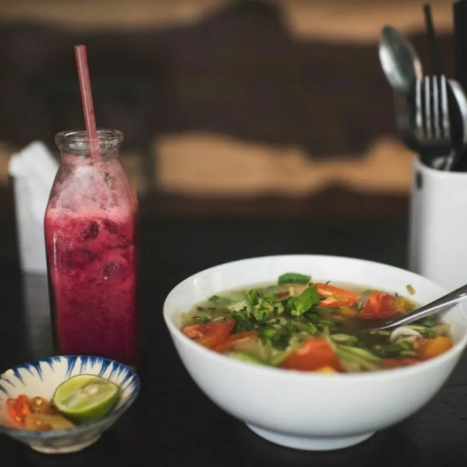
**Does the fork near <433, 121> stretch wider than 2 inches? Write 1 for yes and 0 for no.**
0

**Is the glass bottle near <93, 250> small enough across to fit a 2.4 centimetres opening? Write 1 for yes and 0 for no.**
0

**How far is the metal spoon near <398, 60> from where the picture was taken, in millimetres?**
~847 millimetres

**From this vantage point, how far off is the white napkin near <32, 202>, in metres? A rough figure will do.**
~0.89 metres

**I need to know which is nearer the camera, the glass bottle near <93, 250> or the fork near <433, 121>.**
The glass bottle

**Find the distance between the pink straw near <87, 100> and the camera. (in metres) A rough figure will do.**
~0.70 metres

